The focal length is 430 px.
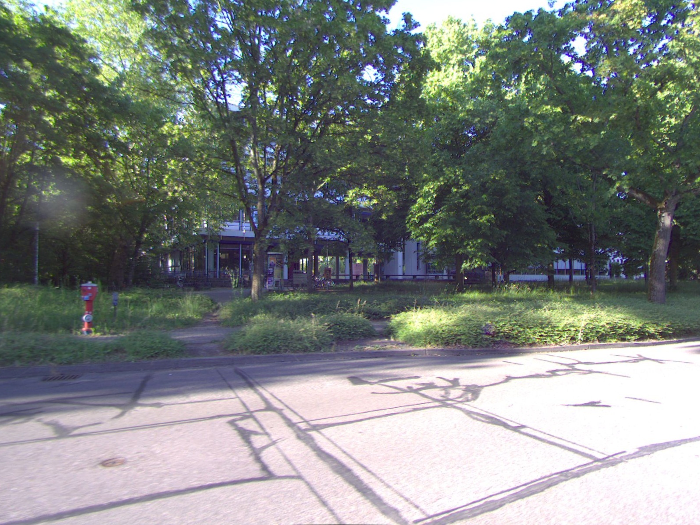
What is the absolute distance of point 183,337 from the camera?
411 inches

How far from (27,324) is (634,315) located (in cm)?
1548

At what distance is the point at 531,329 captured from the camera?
10.2m

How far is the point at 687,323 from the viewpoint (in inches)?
461

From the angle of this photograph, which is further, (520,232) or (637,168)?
(520,232)

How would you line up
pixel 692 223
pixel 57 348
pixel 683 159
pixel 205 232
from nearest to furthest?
1. pixel 57 348
2. pixel 683 159
3. pixel 692 223
4. pixel 205 232

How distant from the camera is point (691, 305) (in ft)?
43.6

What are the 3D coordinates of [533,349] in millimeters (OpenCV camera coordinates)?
(4142, 1878, 9768)

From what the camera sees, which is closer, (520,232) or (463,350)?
(463,350)

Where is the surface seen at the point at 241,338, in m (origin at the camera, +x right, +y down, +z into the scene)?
(-2.26, 1.52, 8.93)

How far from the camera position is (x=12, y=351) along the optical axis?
24.7ft

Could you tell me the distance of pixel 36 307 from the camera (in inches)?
456

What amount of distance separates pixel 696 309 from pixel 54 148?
981 inches

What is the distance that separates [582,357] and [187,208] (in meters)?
24.6

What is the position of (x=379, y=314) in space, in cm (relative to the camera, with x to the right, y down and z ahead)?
(100, 169, 1456)

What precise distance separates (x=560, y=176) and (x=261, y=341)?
2132 centimetres

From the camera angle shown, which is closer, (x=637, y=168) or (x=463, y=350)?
(x=463, y=350)

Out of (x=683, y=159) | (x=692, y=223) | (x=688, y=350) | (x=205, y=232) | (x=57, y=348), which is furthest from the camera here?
(x=205, y=232)

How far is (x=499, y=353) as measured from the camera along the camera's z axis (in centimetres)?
918

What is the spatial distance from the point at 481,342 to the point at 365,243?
5741mm

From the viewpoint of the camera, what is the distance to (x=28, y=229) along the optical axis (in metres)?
20.9

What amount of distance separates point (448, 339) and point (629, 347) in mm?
4011

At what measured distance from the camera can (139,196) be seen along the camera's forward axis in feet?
82.0
